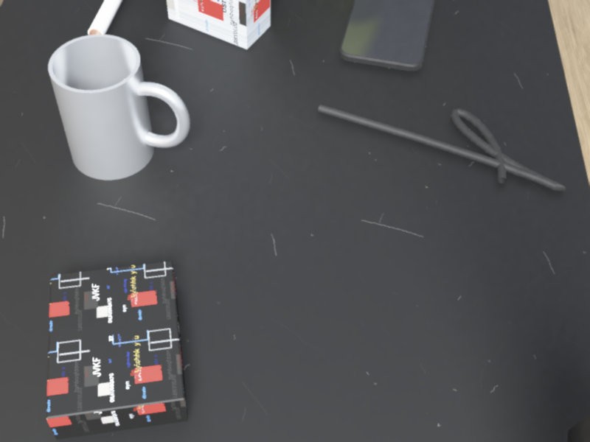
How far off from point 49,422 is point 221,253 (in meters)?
0.177

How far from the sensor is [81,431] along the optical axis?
0.501 metres

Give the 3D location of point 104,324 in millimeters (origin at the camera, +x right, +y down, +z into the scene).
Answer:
(-123, 67, 524)

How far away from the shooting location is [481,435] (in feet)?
1.684

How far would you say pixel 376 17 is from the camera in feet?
2.539

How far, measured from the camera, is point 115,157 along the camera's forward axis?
24.67 inches

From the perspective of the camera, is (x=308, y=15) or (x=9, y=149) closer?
(x=9, y=149)

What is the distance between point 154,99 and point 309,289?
0.781ft

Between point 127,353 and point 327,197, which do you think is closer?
point 127,353

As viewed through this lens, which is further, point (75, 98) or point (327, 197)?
point (327, 197)

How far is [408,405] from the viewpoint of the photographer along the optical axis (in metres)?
0.526

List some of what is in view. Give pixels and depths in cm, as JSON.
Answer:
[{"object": "mug", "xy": [110, 113], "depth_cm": 59.3}]

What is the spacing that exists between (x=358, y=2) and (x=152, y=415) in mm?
464

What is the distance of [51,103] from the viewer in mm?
700

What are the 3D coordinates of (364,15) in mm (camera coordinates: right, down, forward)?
(67, -197, 776)

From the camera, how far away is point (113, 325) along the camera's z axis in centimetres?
52.3

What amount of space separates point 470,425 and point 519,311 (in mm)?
98

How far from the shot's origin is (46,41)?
2.470 ft
